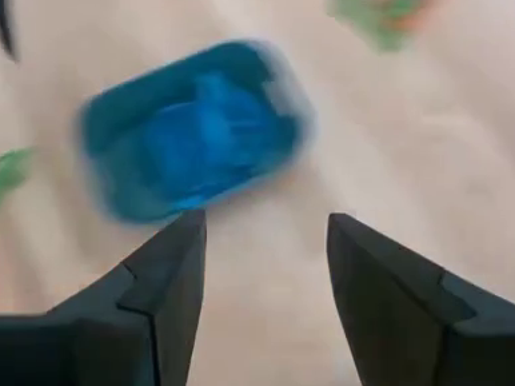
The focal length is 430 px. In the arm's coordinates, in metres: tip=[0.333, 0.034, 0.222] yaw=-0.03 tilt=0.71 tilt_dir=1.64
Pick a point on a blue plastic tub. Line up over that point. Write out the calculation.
Blue plastic tub: at (119, 115)
Spot straight below the gripper: (267, 280)
Offset right in the image: about -0.112 m
Offset up in the image: about 0.121 m
Image right, in the arm's axes = (cos(yaw), sin(yaw)) = (cos(-0.03), sin(-0.03)) = (1.000, -0.030)
Image up, in the arm's axes = (-sin(yaw), cos(yaw)) = (0.030, 1.000)
Move = offset right * image right + offset up * image up = -0.112 * (1.000, -0.030) + 0.121 * (0.030, 1.000) = (-0.108, 0.124) m
Target = tip + move = (0.333, 0.034) + (-0.108, 0.124) = (0.225, 0.158) m
Length of the move = sqrt((-0.108)^2 + 0.124^2) = 0.164 m
Lined up before the move (within 0.02 m)? 0.164 >= 0.02, so no
